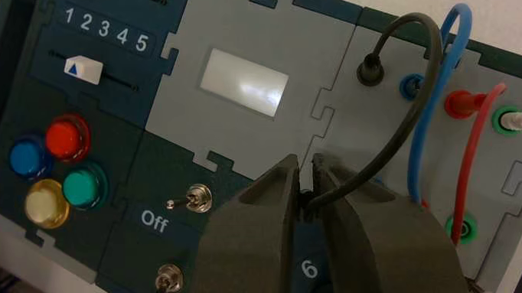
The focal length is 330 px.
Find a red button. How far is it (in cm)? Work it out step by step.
Pixel: (67, 132)
Edges: (67, 114), (67, 161)
Span in pixels = 161 - 114 = 47 px
Actual span ≈ 3.0 cm
Distance from the camera = focal length · actual span / span in pixels = 330 · 3.0 / 47 = 21.1 cm
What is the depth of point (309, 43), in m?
0.174
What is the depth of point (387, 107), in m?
0.165
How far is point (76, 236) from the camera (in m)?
0.211
